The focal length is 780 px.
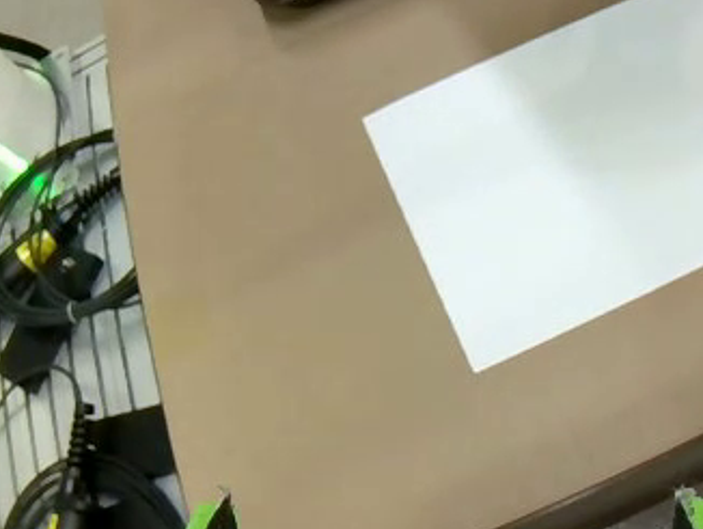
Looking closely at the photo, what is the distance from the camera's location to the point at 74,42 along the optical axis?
2223 mm

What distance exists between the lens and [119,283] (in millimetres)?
706

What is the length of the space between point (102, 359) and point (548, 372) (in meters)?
0.45

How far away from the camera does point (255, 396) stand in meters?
0.48

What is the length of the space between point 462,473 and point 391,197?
0.19m

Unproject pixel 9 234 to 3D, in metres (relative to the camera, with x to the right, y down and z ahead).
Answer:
(-0.377, -0.034, 0.801)

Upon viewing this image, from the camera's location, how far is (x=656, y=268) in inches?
16.87

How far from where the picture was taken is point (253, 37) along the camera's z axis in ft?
2.05

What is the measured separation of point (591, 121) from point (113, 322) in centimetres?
47.7

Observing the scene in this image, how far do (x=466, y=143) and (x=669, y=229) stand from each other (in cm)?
14.7

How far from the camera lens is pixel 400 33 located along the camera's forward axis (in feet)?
1.89

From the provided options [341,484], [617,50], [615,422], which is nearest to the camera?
[615,422]

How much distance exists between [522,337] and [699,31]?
10.16 inches

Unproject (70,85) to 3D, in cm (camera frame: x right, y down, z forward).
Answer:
(-34.6, -21.6, 89.2)

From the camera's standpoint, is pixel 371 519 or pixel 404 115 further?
pixel 404 115

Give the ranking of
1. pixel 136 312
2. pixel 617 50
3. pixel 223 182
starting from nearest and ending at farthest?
pixel 617 50 < pixel 223 182 < pixel 136 312

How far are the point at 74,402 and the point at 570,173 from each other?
0.49 m

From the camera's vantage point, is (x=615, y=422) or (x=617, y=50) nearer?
(x=615, y=422)

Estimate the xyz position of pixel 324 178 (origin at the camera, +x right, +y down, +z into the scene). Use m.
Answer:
(-0.019, -0.059, 0.536)

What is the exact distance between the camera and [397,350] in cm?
46.0

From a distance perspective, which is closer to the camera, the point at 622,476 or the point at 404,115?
the point at 622,476

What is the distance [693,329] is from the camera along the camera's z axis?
0.41m

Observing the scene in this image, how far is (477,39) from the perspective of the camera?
549 mm
